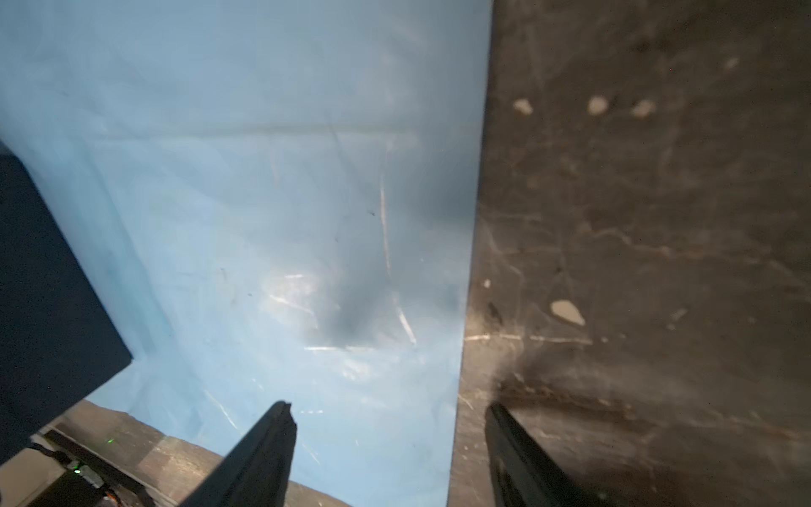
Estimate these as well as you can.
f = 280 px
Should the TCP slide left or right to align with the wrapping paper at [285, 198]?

My answer: left.

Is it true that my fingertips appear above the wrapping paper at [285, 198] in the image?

No.

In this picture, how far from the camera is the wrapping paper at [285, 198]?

Roughly 3.4 inches from the viewpoint.

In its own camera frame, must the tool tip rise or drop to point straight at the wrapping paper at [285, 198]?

Nudge it up.

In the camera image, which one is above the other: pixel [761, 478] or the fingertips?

The fingertips appear above pixel [761, 478] in the camera image.

